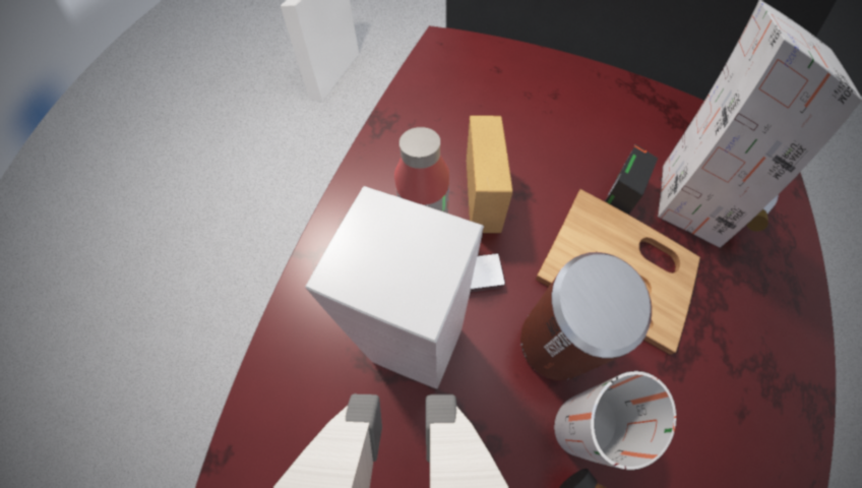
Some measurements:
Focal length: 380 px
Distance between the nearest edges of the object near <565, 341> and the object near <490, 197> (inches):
3
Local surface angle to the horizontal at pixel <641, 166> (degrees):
0
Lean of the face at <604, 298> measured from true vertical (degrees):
90
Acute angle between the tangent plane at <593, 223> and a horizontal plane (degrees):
0
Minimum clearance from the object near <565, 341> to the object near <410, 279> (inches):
2
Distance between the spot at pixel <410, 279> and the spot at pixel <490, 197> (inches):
7
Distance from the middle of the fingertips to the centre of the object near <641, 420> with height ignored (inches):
6
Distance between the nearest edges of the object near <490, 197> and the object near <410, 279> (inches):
4
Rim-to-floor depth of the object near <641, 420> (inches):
3
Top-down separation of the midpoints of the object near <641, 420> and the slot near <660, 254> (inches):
8
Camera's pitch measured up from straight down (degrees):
28
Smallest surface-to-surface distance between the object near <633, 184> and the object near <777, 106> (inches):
1
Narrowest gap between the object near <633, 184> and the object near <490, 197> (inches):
5
